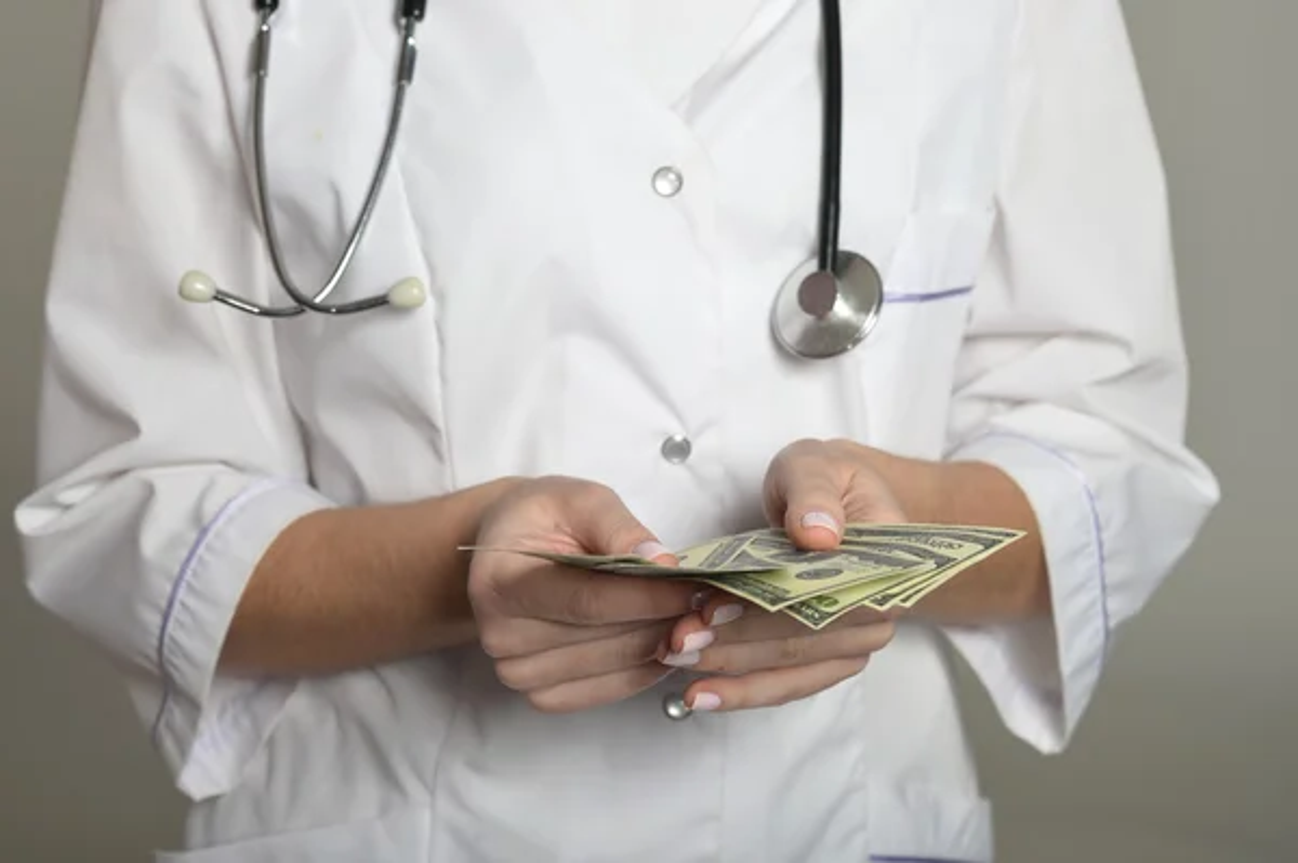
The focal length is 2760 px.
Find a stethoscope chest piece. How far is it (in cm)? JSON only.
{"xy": [827, 308], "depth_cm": 108.2}
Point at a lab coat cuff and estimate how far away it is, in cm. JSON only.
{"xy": [197, 641], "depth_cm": 110.1}
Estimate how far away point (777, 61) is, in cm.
109.3
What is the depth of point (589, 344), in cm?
108.5
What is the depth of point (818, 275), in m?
1.081
